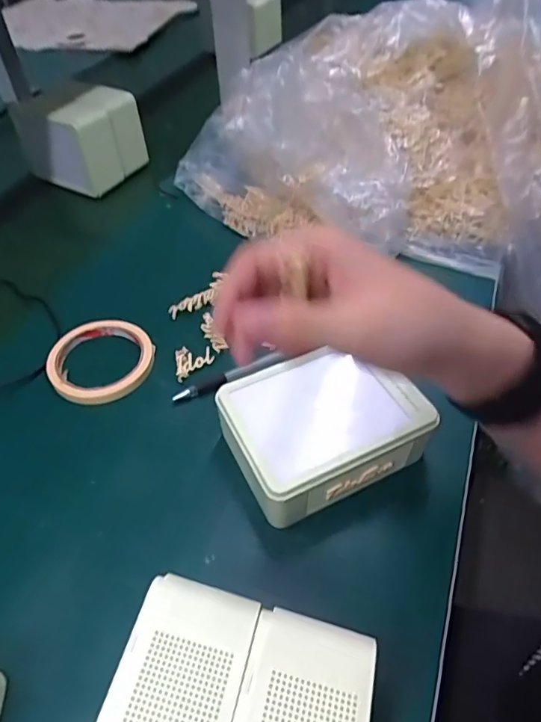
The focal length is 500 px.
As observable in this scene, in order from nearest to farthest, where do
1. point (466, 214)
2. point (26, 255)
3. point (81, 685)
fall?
point (81, 685), point (466, 214), point (26, 255)

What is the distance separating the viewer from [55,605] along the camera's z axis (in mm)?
329

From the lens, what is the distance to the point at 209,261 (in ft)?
1.915

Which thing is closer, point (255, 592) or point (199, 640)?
point (199, 640)

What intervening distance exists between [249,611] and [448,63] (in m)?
0.725

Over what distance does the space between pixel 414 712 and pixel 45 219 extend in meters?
0.673

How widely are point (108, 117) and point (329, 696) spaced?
0.677m

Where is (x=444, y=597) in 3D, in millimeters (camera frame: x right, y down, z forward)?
(133, 181, 385)

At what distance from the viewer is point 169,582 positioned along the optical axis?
24.5cm

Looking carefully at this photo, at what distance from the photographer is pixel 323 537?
0.368 metres

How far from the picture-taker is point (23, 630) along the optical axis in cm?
31.9

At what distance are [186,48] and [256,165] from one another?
0.750m

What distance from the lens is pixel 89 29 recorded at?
1290 mm

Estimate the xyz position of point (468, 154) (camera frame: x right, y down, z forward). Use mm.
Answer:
(240, -251, 602)

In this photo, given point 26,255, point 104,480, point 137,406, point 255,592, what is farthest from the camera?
point 26,255

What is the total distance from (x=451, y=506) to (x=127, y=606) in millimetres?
252

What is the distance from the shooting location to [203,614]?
23.1cm

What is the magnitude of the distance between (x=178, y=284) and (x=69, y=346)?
150 mm

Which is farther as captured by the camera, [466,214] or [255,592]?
[466,214]

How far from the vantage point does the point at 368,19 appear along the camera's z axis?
72.1 cm

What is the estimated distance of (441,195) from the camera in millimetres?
574

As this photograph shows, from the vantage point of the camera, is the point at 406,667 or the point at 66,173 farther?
the point at 66,173

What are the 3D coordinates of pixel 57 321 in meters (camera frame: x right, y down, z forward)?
(-0.223, -0.041, 0.522)
